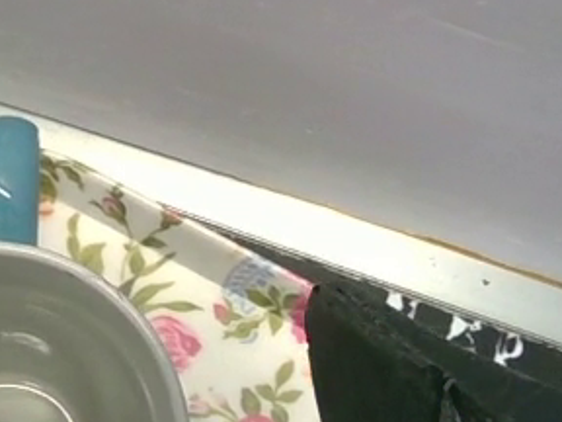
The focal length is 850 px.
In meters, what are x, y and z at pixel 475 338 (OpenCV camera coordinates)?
(0.061, 0.042, 0.297)

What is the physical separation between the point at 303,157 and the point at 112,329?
0.412 ft

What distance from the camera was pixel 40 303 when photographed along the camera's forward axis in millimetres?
179

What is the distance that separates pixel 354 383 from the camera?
128 mm

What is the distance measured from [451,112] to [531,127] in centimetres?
2.0

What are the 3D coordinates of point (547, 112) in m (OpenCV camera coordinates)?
(0.066, -0.025, 0.232)

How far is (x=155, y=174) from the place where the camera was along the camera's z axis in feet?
0.970

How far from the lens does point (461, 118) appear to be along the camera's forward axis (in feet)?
0.795

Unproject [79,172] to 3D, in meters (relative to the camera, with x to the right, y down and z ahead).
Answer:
(-0.064, -0.012, 0.261)

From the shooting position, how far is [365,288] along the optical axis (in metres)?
0.293

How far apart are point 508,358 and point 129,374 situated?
162mm

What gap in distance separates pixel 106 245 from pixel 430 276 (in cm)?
11.5

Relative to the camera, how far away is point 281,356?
0.276 meters

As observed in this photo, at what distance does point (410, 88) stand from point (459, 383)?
0.471ft

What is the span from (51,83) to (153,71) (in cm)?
4.1

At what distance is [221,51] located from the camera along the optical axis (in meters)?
0.235

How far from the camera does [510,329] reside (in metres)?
0.309

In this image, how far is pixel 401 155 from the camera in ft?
0.885

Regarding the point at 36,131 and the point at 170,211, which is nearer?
the point at 36,131
